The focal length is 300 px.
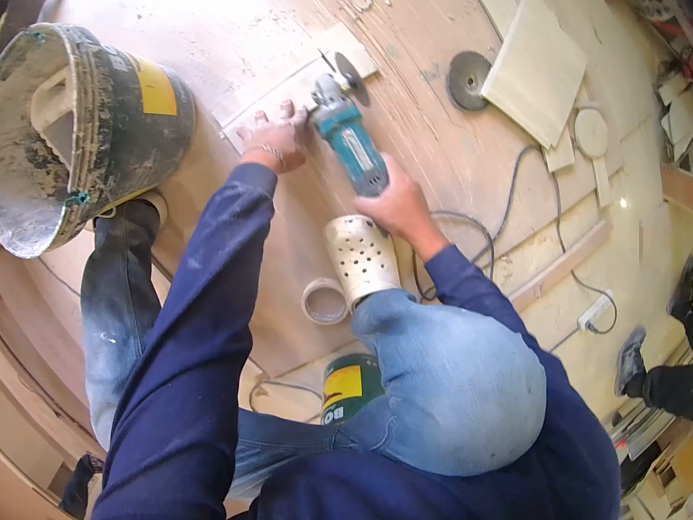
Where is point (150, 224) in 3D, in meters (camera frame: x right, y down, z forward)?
(-0.347, -0.066, 0.450)

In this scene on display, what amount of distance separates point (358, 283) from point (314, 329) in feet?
0.565

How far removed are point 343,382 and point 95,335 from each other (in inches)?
18.99

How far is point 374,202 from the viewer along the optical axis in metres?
0.426

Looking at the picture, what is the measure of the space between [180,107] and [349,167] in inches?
11.68

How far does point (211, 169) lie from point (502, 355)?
53.7 cm

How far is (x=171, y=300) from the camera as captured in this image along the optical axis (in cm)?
20.9

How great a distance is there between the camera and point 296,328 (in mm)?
626

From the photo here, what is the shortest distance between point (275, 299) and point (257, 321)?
79mm

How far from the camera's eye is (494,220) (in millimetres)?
555

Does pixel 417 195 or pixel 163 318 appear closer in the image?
pixel 163 318

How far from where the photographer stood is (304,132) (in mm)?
485

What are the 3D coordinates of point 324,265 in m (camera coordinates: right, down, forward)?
(-0.042, 0.010, 0.583)

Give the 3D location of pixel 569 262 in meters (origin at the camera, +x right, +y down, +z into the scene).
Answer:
(0.575, 0.001, 0.614)

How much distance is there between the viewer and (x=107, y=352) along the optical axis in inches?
12.84

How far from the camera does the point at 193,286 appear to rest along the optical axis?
0.215 m

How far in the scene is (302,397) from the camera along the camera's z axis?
765 mm

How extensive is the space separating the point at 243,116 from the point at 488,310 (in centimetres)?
48.7

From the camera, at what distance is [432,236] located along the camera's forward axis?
0.400m
